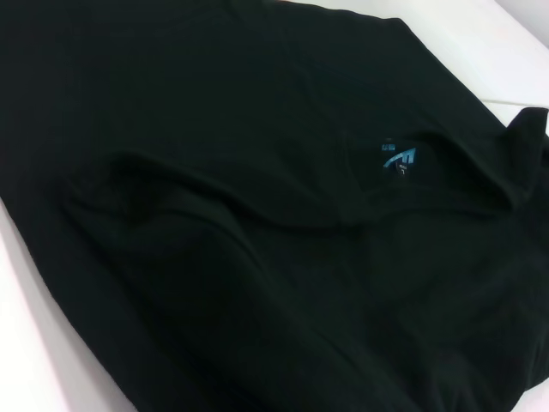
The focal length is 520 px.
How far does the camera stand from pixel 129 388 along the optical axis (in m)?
0.21

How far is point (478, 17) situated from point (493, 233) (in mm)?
586

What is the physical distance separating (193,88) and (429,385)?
24.3 centimetres

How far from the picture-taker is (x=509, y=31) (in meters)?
0.90

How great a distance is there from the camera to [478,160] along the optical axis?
0.47 metres

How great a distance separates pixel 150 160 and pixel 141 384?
12.4 centimetres

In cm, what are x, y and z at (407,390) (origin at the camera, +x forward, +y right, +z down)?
(26.8, 7.0, 9.2)

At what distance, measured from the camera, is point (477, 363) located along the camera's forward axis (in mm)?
305

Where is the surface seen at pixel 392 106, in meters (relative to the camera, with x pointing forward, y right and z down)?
(0.493, 0.116, -0.096)

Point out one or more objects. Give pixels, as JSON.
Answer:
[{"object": "shirt", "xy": [258, 258]}]

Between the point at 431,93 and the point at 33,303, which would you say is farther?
the point at 431,93

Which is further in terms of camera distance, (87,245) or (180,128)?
(180,128)

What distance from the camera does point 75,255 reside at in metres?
0.24

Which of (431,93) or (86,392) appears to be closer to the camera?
(86,392)

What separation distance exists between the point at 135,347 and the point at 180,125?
0.516 ft

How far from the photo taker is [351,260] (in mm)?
318

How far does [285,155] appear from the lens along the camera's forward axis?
1.187 ft

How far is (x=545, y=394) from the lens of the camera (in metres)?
0.32
